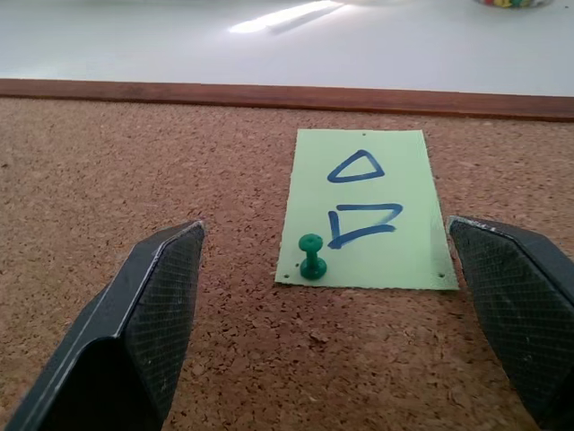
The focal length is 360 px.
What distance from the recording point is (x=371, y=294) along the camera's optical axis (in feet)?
0.361

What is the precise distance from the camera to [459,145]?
0.514 ft

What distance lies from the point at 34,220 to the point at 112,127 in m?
0.067

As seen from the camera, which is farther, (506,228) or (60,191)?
(60,191)

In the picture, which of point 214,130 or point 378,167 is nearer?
point 378,167

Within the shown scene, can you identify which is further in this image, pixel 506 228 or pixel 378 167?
pixel 378 167

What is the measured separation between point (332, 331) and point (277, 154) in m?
0.086

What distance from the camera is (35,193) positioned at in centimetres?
15.3

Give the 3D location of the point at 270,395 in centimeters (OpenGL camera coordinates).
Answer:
(-0.3, -4.8, -9.3)

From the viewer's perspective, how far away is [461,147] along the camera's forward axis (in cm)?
15.5

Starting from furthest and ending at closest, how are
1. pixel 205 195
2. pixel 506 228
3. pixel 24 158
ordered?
pixel 24 158 > pixel 205 195 > pixel 506 228

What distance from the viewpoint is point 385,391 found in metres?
0.091

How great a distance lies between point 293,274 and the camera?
11.7 cm

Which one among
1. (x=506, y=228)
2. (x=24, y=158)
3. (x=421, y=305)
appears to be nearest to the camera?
(x=506, y=228)

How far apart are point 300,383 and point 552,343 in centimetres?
5.8

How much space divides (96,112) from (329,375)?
187 millimetres

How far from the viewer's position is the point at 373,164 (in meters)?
0.151

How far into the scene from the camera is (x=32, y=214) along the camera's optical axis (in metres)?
0.145

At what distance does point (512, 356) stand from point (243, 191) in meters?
0.105

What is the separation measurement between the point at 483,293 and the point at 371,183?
0.067 metres

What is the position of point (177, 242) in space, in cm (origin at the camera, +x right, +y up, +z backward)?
(-2.4, -0.7, -8.3)

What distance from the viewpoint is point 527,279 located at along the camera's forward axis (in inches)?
2.70

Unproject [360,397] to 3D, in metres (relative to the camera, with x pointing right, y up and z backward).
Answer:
(0.020, -0.047, -0.091)
